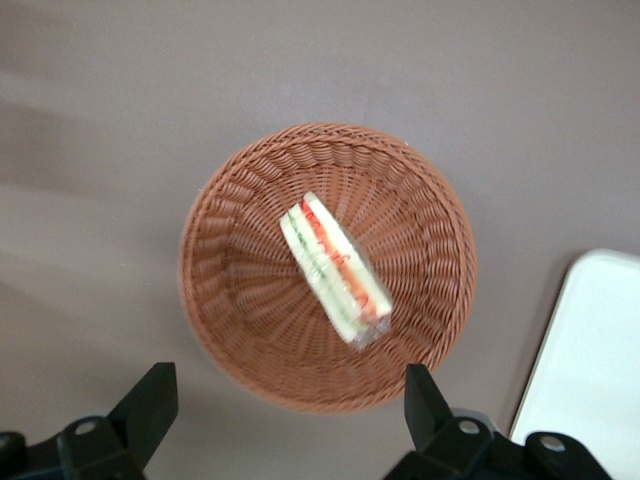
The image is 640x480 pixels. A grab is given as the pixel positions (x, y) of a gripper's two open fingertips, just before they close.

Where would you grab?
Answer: [[318, 316], [377, 257]]

